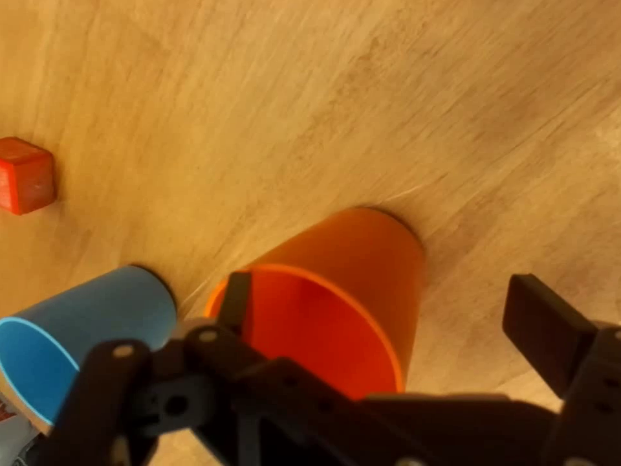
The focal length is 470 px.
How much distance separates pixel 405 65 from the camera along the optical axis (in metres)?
0.190

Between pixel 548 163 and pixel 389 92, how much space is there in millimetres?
67

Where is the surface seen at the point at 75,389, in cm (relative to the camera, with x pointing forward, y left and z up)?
(9.3, 4.7, -3.1)

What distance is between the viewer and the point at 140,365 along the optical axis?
10.2cm

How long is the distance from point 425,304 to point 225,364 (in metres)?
0.148

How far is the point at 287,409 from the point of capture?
0.084 metres

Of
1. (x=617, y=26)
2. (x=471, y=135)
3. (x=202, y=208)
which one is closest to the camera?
(x=617, y=26)

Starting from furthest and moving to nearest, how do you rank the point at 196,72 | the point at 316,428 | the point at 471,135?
the point at 196,72
the point at 471,135
the point at 316,428

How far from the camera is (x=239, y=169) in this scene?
24.4 centimetres

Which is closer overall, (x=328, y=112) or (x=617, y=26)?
(x=617, y=26)

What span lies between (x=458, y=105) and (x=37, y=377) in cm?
27.4

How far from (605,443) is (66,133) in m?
0.303

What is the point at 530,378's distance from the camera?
22.4 centimetres

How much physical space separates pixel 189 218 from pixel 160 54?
0.089 meters

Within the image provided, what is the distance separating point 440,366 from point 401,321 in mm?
95

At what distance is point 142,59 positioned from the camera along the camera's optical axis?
0.788 ft

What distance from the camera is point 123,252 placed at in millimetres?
308

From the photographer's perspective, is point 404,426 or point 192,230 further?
point 192,230

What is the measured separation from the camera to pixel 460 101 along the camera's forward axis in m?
0.188

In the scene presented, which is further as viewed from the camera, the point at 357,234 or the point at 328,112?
the point at 328,112

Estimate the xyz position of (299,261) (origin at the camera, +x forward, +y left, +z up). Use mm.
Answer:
(160, 4, -10)

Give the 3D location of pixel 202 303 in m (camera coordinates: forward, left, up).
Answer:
(0.297, 0.068, -0.044)

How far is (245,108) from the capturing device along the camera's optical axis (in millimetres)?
228
